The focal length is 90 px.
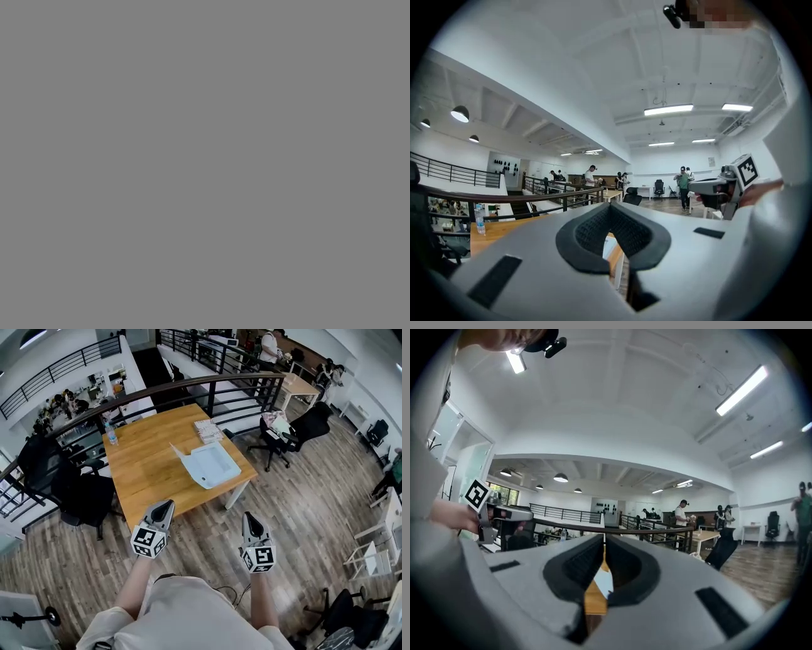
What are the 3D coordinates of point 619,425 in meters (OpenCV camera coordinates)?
(0.300, -1.368, 1.787)

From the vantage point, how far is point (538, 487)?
5892 mm

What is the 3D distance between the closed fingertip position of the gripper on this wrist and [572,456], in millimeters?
1711

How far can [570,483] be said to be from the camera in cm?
723.8

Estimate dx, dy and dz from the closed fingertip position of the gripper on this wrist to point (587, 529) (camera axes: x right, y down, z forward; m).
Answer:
(-0.262, 0.572, 1.290)

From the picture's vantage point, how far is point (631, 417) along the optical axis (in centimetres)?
187.0

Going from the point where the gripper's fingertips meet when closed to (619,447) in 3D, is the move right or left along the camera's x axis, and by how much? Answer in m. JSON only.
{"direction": "right", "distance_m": 0.257}

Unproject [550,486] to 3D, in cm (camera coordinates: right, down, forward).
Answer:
(-437.4, -20.1, 694.0)

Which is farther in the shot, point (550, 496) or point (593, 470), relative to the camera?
point (550, 496)

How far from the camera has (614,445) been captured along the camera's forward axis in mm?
1671

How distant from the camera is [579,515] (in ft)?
23.40

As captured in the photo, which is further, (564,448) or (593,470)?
(593,470)

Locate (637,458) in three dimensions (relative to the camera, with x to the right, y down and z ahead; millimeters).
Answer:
(602, -576, 1673)

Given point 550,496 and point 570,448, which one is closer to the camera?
point 570,448

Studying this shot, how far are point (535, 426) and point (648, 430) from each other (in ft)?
8.44

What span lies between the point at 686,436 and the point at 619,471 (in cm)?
405.6

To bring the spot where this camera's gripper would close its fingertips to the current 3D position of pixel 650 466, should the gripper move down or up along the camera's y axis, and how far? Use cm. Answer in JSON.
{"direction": "up", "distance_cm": 48.7}

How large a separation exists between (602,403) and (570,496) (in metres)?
6.68

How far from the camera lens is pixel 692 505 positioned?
14.585 ft

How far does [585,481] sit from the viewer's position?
24.370 feet

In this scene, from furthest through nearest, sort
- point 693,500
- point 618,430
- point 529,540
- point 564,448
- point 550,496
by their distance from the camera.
point 550,496 > point 693,500 > point 618,430 > point 564,448 > point 529,540

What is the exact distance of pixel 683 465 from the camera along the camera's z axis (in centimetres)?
179.6

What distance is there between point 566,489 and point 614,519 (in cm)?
486.0

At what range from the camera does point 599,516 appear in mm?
7263

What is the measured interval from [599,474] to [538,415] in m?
4.82

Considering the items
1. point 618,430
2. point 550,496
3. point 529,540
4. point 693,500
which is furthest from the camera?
point 550,496

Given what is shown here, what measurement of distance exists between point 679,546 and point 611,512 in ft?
21.76
